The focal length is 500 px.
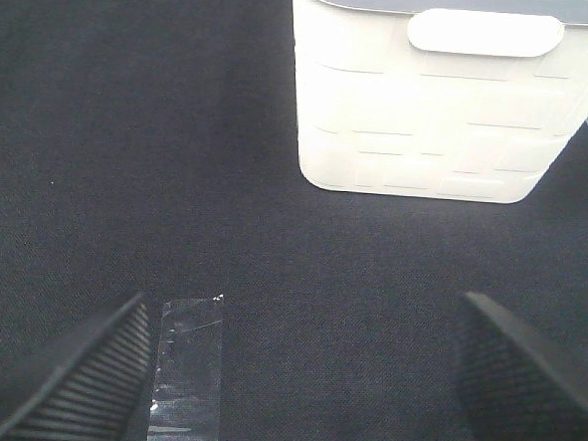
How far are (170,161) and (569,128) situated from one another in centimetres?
33.0

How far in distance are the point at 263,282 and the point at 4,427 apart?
324mm

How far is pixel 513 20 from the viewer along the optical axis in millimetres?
285

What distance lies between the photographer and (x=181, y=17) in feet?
1.97

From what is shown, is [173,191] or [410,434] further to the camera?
[173,191]

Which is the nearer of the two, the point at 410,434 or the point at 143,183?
the point at 410,434

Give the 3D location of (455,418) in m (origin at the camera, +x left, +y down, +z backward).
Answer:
(-0.106, 0.130, -0.334)

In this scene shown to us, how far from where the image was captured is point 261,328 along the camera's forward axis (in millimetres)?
367

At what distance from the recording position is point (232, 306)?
0.38m

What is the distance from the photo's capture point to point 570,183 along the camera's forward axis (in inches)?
18.46

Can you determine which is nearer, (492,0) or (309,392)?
(492,0)

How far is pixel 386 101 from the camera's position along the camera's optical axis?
13.84 inches

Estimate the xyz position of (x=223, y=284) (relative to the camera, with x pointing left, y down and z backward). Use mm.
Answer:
(54, 49, -388)

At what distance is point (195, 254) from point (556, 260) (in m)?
0.30

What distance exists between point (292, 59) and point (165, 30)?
0.15 metres

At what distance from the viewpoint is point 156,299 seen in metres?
0.38

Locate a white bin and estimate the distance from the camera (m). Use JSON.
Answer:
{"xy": [436, 89], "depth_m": 0.338}

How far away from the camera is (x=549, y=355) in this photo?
3.50 inches
